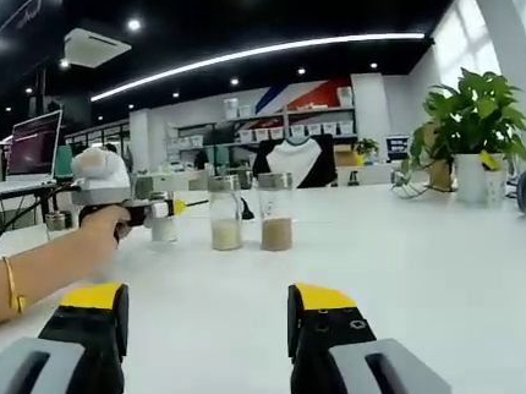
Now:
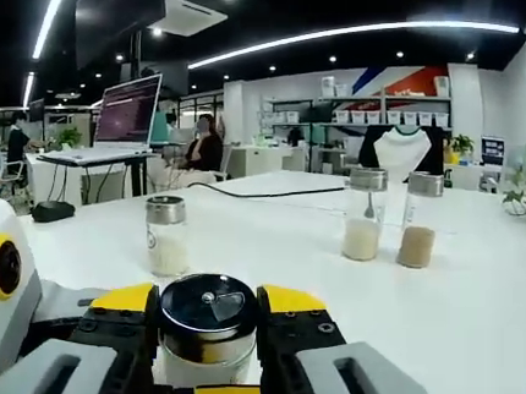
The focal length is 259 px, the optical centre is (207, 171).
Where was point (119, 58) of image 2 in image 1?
[28, 91]
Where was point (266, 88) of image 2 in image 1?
[170, 115]
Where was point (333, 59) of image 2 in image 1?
[235, 81]
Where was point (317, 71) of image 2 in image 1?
[220, 94]
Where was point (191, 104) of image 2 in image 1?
[98, 135]
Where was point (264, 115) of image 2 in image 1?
[170, 142]
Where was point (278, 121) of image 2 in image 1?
[183, 146]
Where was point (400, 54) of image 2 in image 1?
[302, 71]
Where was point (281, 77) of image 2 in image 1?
[185, 103]
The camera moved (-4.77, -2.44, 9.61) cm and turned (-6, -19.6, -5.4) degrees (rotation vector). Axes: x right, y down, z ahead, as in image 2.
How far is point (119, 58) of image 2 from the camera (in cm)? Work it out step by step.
In image 1: (28, 91)
Lens distortion: too large to triangulate
Depth ≈ 444.7 cm
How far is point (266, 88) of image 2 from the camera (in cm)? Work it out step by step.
In image 1: (170, 115)
Lens distortion: small
Corrected for the turn = (170, 115) rotated by (6, 19.6, 5.4) degrees = (267, 86)
Shift in y = 86 - 88 = -2 px, too small to triangulate
Depth ≈ 556.3 cm
